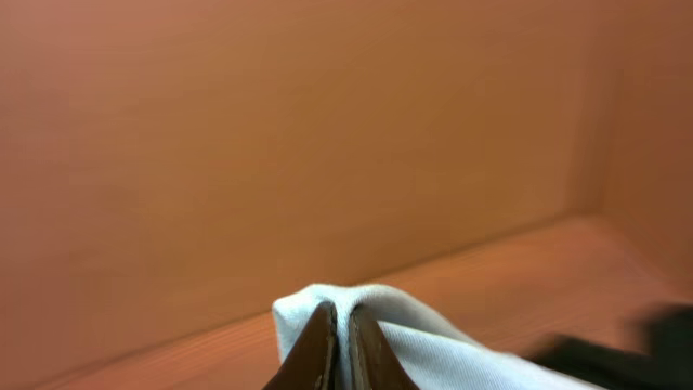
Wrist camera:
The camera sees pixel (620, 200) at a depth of 21.1 inches.
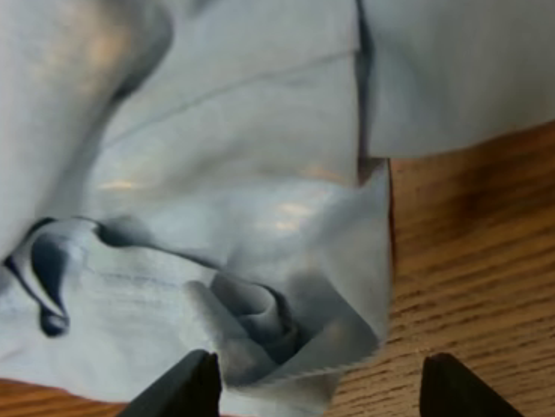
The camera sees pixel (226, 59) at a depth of 4.1 inches.
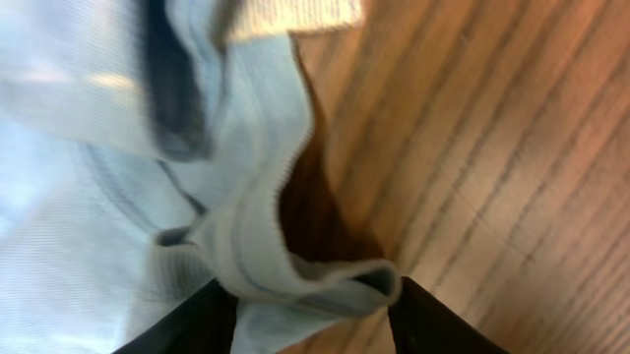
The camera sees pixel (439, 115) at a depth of 3.6 inches.
